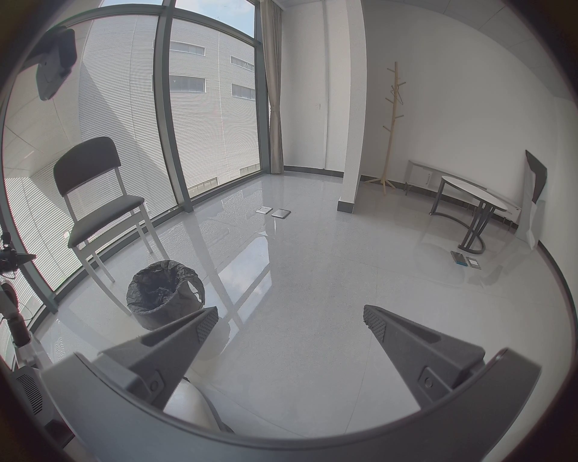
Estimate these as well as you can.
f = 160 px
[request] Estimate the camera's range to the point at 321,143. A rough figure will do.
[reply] 218cm
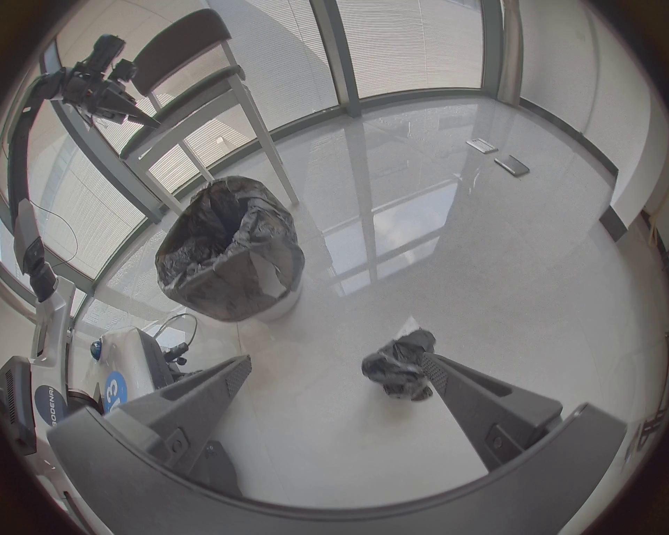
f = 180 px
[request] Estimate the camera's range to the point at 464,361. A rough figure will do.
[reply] 28cm
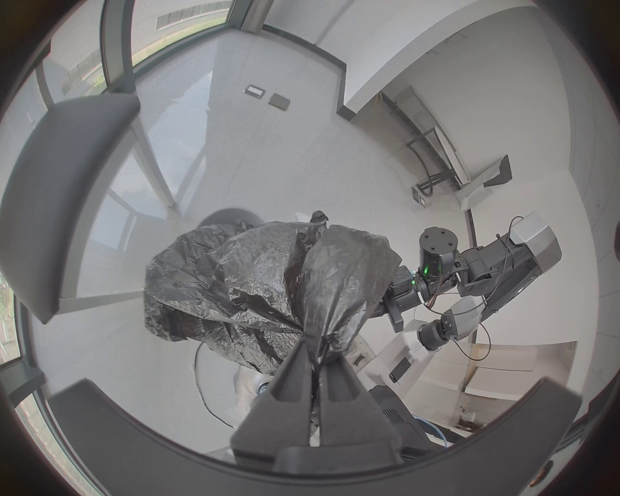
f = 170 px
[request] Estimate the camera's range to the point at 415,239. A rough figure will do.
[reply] 119cm
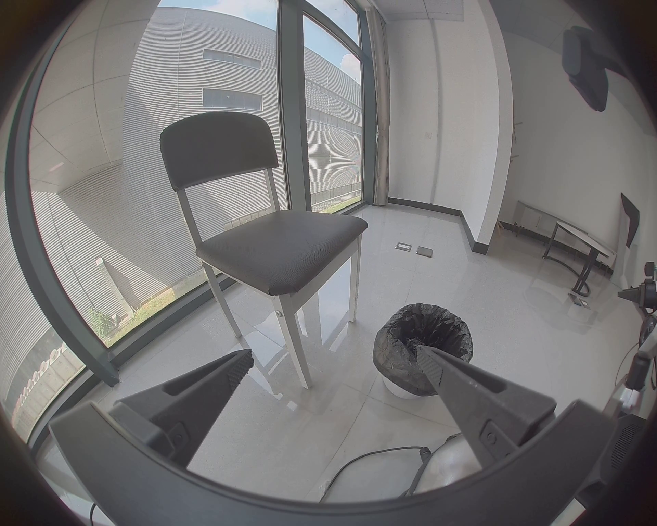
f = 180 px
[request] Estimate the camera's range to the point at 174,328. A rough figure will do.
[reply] 65cm
